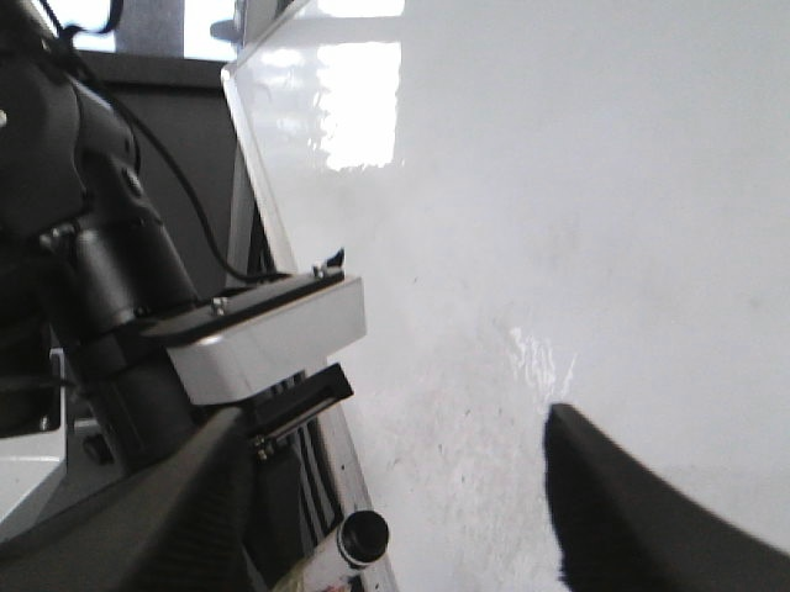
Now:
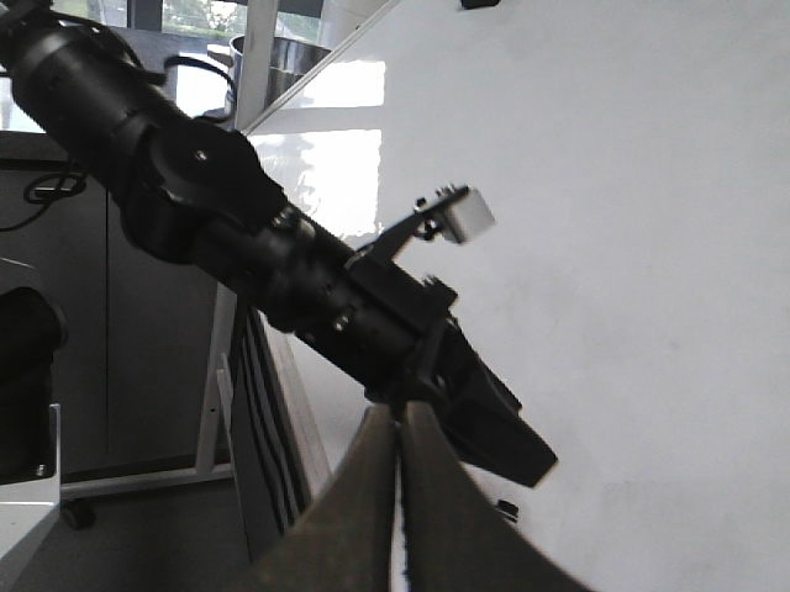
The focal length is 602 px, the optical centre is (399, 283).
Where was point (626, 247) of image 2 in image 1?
[697, 184]
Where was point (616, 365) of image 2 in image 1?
[682, 326]
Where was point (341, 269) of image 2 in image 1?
moved
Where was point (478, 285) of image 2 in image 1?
[516, 225]
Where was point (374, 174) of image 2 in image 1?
[395, 97]
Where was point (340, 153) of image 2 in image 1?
[356, 73]
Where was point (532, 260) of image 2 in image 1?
[581, 199]
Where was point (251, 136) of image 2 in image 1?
[258, 54]
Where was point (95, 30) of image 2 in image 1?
moved
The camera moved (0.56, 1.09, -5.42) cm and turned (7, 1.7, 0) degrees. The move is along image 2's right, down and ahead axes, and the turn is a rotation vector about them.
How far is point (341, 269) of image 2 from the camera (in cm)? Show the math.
Match in image 1: it moved, so can't triangulate
Estimated depth ≈ 28.6 cm
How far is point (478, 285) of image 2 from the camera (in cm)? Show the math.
Match in image 1: (516, 225)
Lens distortion: small
Without the rotation = (516, 225) rotated by (-7, -1.7, 0) degrees = (497, 299)
Parallax in x = 497 - 478 = 19 px
Pixels from centre = 497 - 399 = 98 px
Depth = (focal length × move right - pixels from centre × move ahead) / parallax = (602 × 0.56 - 98 × (-5.42)) / 19 = (337.12 - (-531.16)) / 19 = 868.28 / 19 = 45.7 cm
